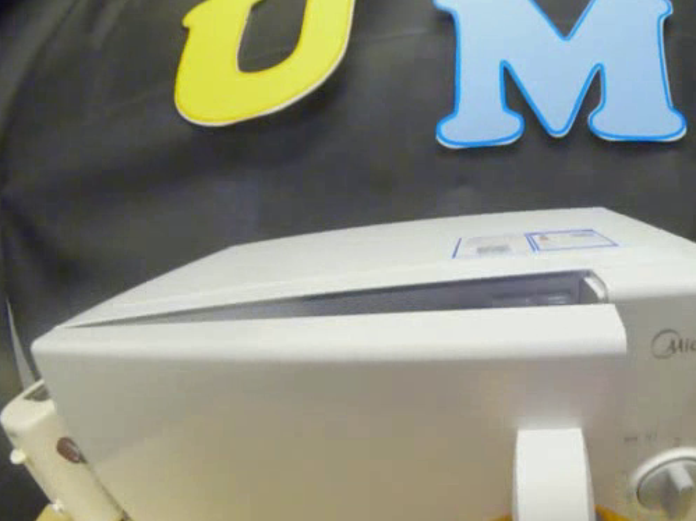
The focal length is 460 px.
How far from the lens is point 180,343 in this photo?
0.575ft

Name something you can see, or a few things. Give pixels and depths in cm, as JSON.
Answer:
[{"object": "door handle", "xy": [553, 489], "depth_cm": 10.0}, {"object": "microwave door", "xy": [325, 440], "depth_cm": 15.4}]

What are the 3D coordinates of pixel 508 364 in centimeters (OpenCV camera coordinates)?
(4.6, 3.5, 12.2)

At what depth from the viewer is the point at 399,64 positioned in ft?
1.928

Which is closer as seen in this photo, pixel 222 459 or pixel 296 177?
pixel 222 459

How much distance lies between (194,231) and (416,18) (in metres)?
0.467

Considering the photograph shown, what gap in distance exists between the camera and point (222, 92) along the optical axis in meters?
0.634

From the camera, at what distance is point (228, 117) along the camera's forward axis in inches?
24.94

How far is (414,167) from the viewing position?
0.601 metres

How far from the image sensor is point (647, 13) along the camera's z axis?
18.62 inches

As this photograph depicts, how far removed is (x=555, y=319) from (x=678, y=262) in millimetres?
85

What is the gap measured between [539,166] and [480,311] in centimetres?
49.5

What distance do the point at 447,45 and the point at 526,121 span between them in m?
0.177

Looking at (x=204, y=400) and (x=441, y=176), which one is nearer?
(x=204, y=400)

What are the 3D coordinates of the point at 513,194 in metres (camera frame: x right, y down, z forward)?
(0.218, -0.106, 0.571)

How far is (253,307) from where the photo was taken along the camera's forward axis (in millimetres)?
211

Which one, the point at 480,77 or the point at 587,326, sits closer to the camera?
the point at 587,326

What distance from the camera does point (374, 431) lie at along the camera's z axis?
0.145 m
